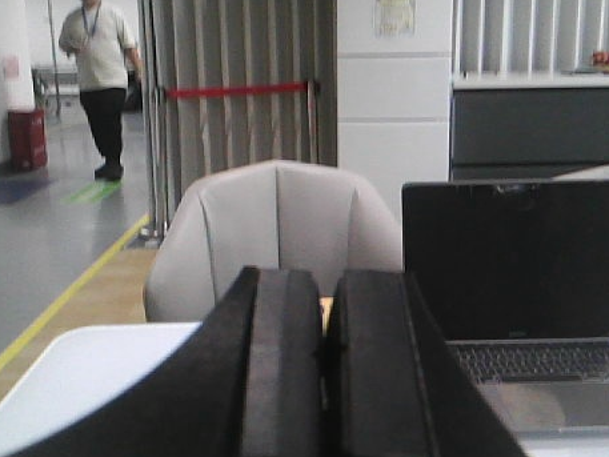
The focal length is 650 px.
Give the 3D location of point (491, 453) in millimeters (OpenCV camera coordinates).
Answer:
(21, 25, 75)

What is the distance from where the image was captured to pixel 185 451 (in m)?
0.071

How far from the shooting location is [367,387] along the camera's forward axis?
84 millimetres

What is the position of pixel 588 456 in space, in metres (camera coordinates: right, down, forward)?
(0.271, 0.216, 0.640)

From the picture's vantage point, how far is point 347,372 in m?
0.087

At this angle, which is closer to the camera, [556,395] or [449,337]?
[556,395]

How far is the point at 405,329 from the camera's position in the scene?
3.83 inches

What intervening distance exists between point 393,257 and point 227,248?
30.2cm

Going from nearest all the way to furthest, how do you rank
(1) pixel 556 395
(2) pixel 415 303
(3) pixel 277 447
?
(3) pixel 277 447 < (2) pixel 415 303 < (1) pixel 556 395

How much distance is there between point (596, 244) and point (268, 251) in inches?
23.14

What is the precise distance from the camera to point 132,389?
0.081 m

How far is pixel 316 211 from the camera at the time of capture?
1.216 metres

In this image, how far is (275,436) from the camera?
7.8 cm

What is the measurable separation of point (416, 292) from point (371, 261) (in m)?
1.064

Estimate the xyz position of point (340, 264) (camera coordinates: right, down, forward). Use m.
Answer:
(0.066, 0.066, 1.210)

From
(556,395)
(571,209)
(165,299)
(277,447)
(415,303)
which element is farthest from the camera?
(165,299)

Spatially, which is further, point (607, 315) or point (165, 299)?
point (165, 299)

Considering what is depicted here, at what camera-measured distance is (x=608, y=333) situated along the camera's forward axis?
2.826 feet

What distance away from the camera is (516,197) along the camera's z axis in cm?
84.3

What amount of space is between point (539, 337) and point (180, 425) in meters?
0.856

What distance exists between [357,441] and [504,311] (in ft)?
2.720

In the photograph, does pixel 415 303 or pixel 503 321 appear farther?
pixel 503 321
